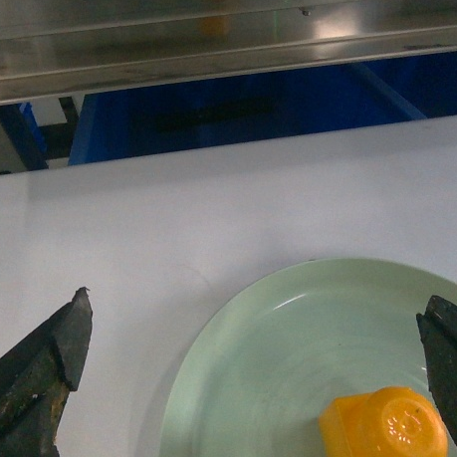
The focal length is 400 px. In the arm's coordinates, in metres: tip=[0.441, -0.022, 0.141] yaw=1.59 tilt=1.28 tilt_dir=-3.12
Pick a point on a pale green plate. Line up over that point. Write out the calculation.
Pale green plate: pixel (288, 319)
Where the gripper would land: (249, 433)
Gap right in the picture ≈ 0.024 m
Gap up in the picture ≈ 0.052 m
Picture right, in the arm's axes = (cos(yaw), sin(yaw)) = (cos(1.59), sin(1.59)) = (-0.019, 1.000)
Picture up, in the arm's axes = (-sin(yaw), cos(yaw)) = (-1.000, -0.019)
Move = gap right × picture right + gap up × picture up = 0.024 × (-0.019, 1.000) + 0.052 × (-1.000, -0.019) = (-0.052, 0.023) m
Goal = tip + move = (0.441, -0.022) + (-0.052, 0.023) = (0.389, 0.001) m
Length of the move = √((-0.052)² + 0.023²) = 0.057 m
Lined up to begin with (within 0.02 m)? 0.057 ≥ 0.02, so no
